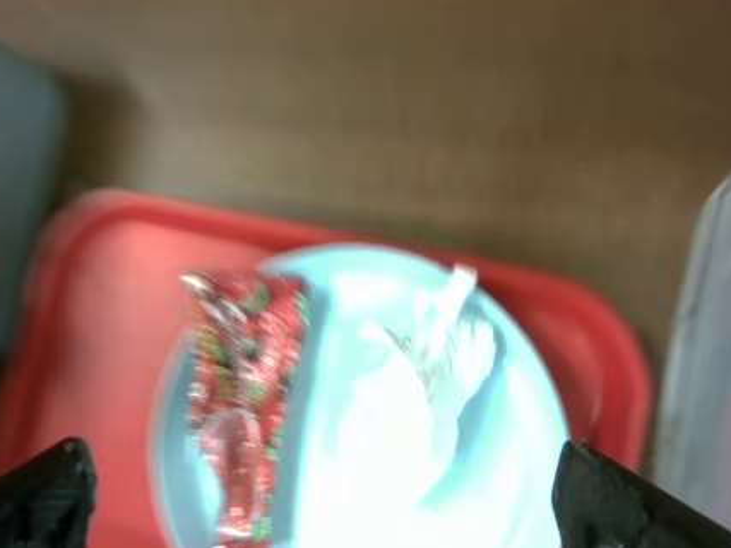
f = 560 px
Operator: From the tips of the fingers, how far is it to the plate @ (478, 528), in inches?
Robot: around 7.2 in
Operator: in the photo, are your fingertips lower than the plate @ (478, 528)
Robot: no
